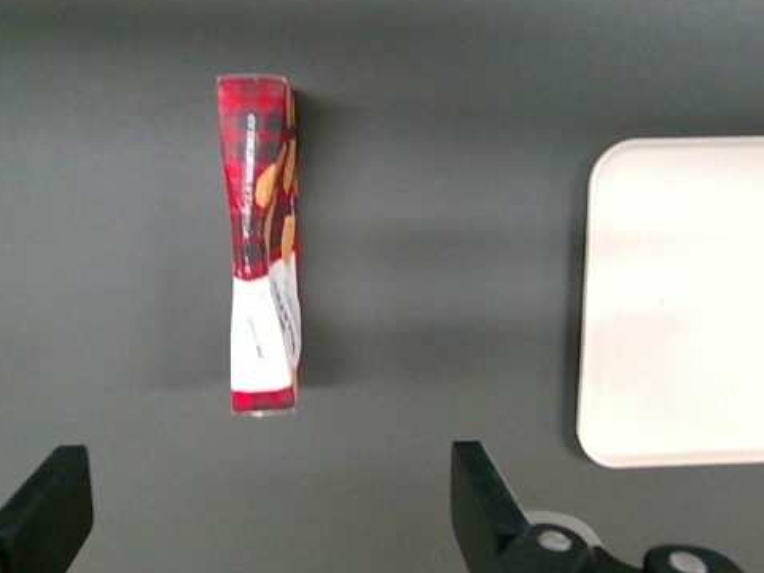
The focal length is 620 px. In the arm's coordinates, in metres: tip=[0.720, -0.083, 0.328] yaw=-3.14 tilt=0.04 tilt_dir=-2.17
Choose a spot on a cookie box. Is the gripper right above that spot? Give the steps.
Cookie box: at (263, 268)
Going straight down, the gripper lands at: (282, 280)
Error right in the image ≈ -0.011 m
Error up in the image ≈ 0.014 m
Image right, in the arm's axes = (cos(yaw), sin(yaw)) = (cos(-3.14), sin(-3.14)) = (-1.000, -0.002)
Image up, in the arm's axes = (-sin(yaw), cos(yaw)) = (0.002, -1.000)
Move = error right × image right + error up × image up = -0.011 × (-1.000, -0.002) + 0.014 × (0.002, -1.000) = (0.011, -0.014) m
Goal = tip + move = (0.720, -0.083) + (0.011, -0.014) = (0.731, -0.097) m
Distance to move = √(0.011² + (-0.014)²) = 0.018 m
Lined up (within 0.02 m)? 0.018 < 0.02, so yes
